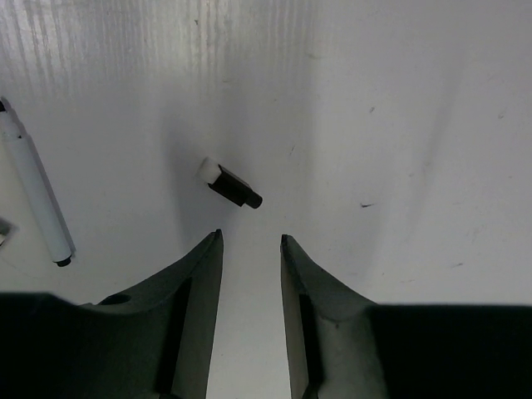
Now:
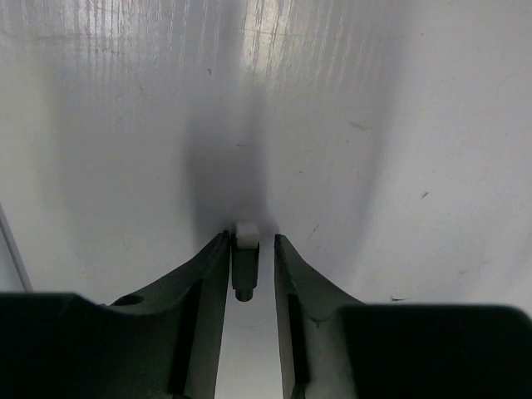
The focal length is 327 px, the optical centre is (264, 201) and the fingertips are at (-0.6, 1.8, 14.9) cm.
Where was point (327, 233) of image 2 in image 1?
[302, 151]
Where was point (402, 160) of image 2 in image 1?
[350, 81]
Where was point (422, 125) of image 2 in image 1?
[360, 52]
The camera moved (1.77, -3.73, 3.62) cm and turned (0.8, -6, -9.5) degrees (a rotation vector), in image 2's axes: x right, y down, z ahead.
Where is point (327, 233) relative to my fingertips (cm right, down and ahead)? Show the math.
Same point in image 1: (302, 151)
Lens distortion: small
Without the rotation = (302, 151) rotated by (-0.8, 6, 9.5) degrees = (345, 165)
Shift in y = 165 - 233 = -68 px
Pixels from centre = 165 - 201 = -36 px
Depth = (focal length * move down - pixels from centre * move ahead) / shift = (327 * (-3.73) - (-36) * 3.62) / (-68) = (-1219.71 - (-130.32)) / (-68) = -1089.39 / (-68) = 16.0 cm
Right of the camera = (x - centre x) * depth / focal length = (327 - 264) * 16.0 / 327 = 3.1 cm
Down from the camera = (y - centre y) * depth / focal length = (233 - 201) * 16.0 / 327 = 1.6 cm
From the fingertips = (right, down, depth) - fingertips = (3.1, 1.6, 16.0) - (-0.6, 1.8, 14.9) = (3.7, -0.2, 1.1) cm
Between the fingers? maybe
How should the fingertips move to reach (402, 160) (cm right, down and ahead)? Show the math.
Same point in image 1: (350, 81)
Lens distortion: small
Without the rotation = (350, 81) rotated by (-0.8, 6, 9.5) degrees = (406, 101)
Shift in y = 101 - 160 = -59 px
Pixels from centre = 101 - 201 = -100 px
Depth = (focal length * move down - pixels from centre * move ahead) / shift = (327 * (-3.73) - (-100) * 3.62) / (-59) = (-1219.71 - (-362)) / (-59) = -857.71 / (-59) = 14.5 cm
Right of the camera = (x - centre x) * depth / focal length = (402 - 264) * 14.5 / 327 = 6.1 cm
Down from the camera = (y - centre y) * depth / focal length = (160 - 201) * 14.5 / 327 = -1.8 cm
From the fingertips = (right, down, depth) - fingertips = (6.1, -1.8, 14.5) - (-0.6, 1.8, 14.9) = (6.7, -3.6, -0.4) cm
Between the fingers? no
